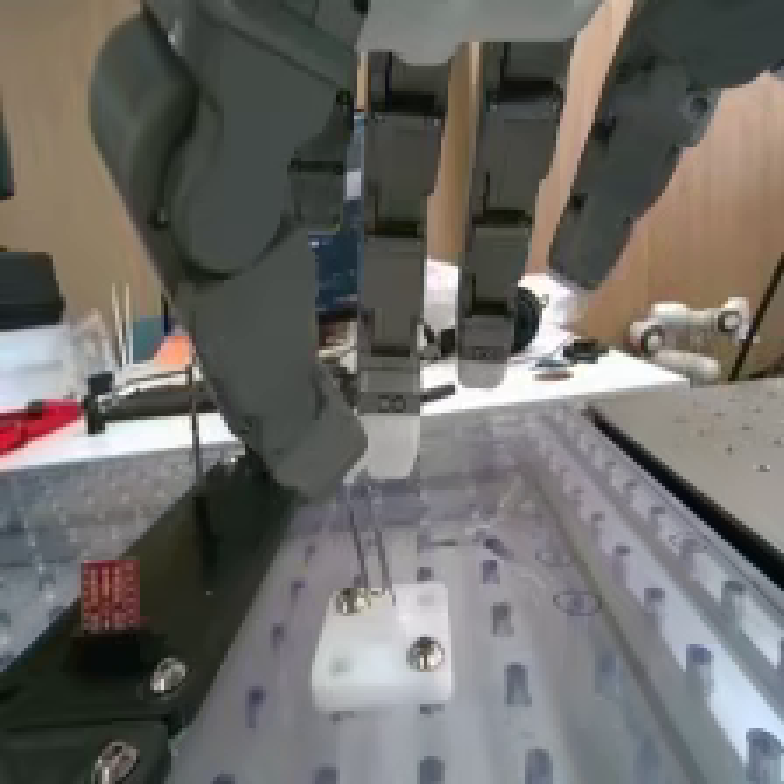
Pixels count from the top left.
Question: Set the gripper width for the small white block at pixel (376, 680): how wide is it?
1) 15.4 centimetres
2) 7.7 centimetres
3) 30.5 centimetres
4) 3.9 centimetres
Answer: 4)

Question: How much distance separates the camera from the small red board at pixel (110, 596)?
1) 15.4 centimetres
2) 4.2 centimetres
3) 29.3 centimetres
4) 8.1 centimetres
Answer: 1)

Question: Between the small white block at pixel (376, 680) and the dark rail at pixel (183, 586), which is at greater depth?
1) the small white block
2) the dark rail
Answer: 2)

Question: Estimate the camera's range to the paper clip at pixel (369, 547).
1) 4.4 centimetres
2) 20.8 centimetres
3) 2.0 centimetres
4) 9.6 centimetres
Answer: 2)

